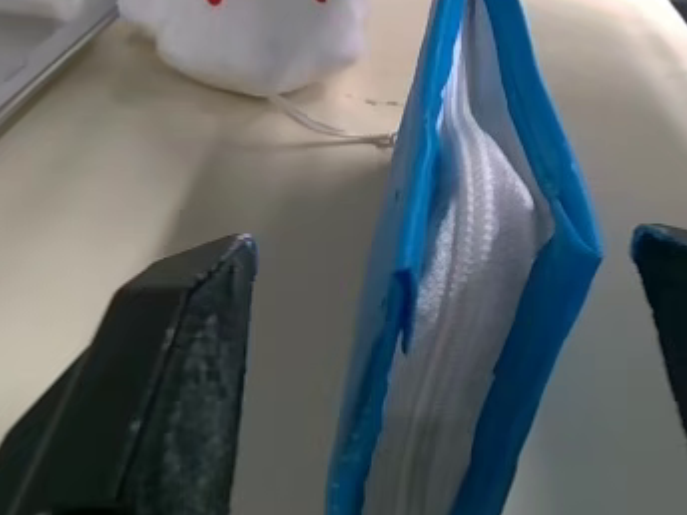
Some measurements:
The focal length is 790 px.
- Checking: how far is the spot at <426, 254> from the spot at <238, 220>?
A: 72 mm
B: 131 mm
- B
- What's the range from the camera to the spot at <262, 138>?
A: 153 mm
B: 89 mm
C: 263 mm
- C
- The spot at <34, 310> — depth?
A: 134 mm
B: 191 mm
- B
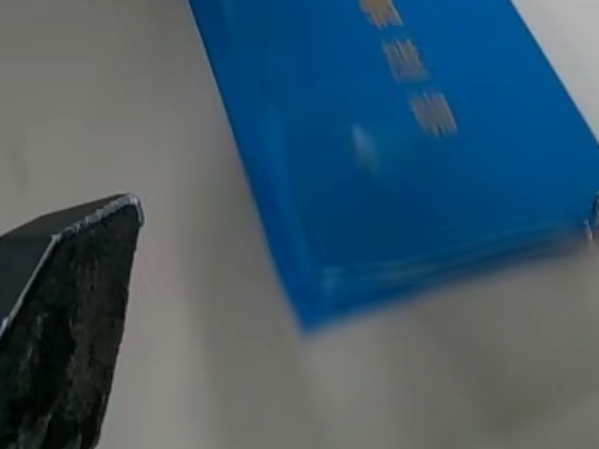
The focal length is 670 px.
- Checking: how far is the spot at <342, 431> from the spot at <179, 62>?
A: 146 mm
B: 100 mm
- B
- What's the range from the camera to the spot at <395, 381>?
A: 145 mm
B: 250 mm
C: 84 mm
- A
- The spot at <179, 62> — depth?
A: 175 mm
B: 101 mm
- A
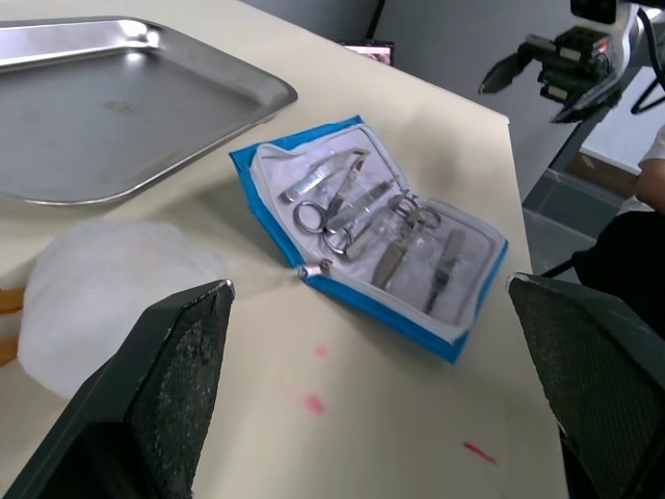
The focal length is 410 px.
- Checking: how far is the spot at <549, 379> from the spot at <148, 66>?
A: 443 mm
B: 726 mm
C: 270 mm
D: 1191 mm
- A
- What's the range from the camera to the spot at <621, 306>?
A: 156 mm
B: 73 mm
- B
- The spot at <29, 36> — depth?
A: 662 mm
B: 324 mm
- B
